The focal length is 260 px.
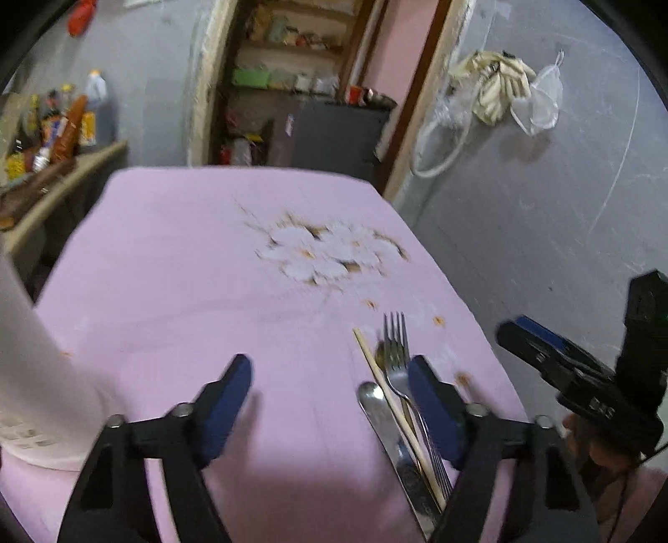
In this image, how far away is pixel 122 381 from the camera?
12.4cm

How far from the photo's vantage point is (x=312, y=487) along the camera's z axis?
116 millimetres

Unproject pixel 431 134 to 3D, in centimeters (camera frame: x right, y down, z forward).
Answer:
(34.3, -52.9, 70.4)

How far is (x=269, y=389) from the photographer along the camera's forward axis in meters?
0.157

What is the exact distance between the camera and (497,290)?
64.2cm

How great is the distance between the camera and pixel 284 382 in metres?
0.163

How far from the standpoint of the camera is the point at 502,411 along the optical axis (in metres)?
0.178

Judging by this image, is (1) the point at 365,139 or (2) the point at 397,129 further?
(1) the point at 365,139

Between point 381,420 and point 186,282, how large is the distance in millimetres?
192

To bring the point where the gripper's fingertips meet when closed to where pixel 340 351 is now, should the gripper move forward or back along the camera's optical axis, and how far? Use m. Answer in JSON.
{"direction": "forward", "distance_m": 0.061}

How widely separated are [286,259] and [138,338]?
161 millimetres

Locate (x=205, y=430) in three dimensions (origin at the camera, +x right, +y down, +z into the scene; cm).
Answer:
(-3.9, 4.4, 6.6)

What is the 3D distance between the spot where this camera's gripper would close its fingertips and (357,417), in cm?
5.8

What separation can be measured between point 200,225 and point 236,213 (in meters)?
0.053

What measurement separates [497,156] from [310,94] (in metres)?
1.502

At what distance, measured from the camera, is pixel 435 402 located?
83mm

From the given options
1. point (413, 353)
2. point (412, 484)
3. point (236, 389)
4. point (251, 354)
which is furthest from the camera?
point (413, 353)

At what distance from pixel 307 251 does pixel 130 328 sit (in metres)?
0.194

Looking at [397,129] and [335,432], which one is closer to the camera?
[335,432]

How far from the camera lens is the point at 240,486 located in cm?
10.6

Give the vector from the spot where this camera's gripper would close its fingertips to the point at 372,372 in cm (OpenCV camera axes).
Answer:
(3.2, 2.6, 5.3)

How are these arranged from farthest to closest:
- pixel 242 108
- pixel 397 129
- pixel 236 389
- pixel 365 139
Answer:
1. pixel 242 108
2. pixel 365 139
3. pixel 397 129
4. pixel 236 389

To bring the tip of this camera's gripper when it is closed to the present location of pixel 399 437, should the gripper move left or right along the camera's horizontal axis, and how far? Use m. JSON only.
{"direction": "right", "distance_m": 0.047}

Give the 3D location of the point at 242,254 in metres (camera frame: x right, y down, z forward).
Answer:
(-0.089, -0.037, 0.248)

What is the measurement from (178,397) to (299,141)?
1.113 meters

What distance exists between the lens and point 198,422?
6.7 centimetres

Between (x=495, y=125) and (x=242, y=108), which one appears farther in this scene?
(x=242, y=108)
